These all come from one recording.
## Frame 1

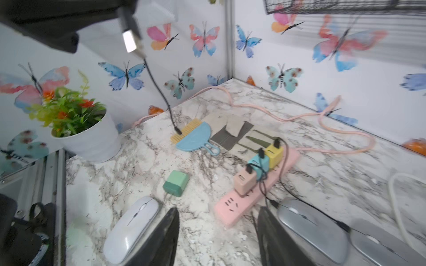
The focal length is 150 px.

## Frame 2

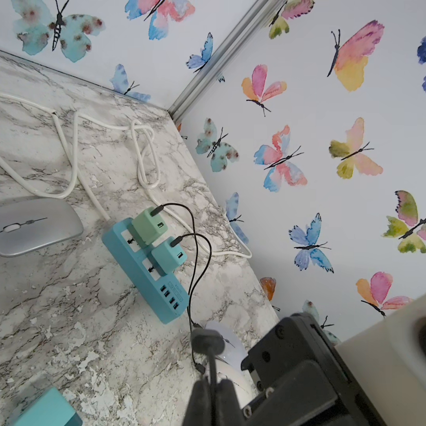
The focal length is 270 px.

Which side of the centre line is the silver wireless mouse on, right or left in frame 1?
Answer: right
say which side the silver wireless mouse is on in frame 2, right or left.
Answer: left
